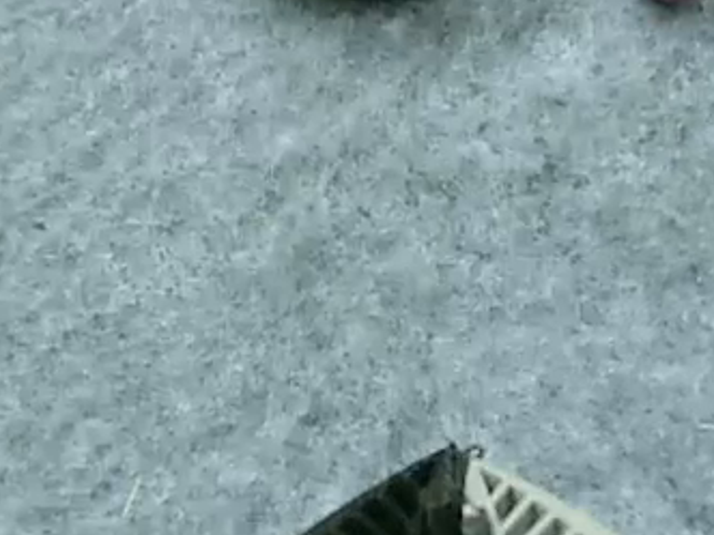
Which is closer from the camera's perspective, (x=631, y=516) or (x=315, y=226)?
(x=631, y=516)

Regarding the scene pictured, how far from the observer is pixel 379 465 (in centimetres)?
14.5

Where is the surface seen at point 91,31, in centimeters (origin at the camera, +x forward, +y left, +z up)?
(17.2, 4.3, 3.9)

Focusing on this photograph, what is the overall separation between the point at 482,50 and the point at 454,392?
0.052 metres

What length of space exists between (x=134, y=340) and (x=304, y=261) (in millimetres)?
31

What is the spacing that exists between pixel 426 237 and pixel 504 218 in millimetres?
12

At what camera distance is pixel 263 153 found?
0.520ft

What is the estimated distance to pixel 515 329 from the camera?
141 mm

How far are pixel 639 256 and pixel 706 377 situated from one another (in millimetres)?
20

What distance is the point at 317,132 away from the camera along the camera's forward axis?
0.513ft

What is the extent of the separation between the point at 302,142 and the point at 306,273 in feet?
0.068

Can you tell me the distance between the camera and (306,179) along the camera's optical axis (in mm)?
155

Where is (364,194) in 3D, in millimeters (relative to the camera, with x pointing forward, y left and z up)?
(152, -1, 11)

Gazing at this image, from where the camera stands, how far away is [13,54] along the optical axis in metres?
0.176

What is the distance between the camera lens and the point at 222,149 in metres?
0.161

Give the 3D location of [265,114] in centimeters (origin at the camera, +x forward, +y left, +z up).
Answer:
(16.0, 1.4, 2.4)

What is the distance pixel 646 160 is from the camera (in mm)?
139

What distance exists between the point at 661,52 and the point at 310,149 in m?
0.055

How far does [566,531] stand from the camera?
0.349 ft

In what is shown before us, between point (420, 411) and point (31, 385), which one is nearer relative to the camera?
point (420, 411)
